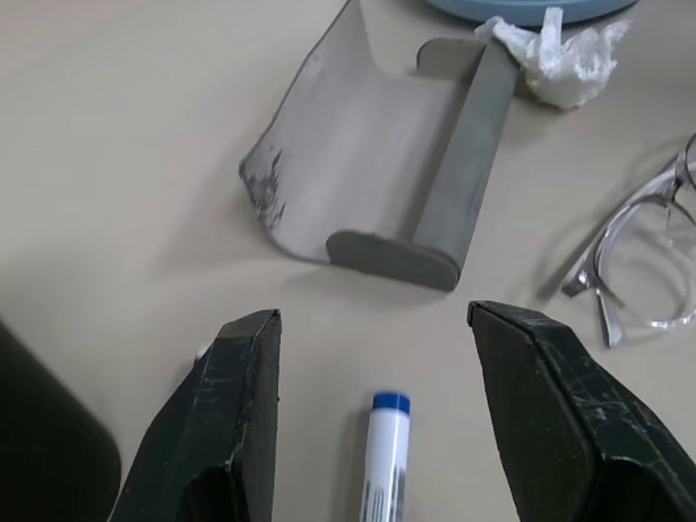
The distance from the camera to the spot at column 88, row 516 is 140 millimeters.
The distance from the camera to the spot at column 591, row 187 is 209 millimeters.
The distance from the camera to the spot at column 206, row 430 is 63 millimeters.
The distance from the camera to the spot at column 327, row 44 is 217 millimeters.
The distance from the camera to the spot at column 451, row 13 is 289 millimeters.
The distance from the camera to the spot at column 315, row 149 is 219 millimeters.
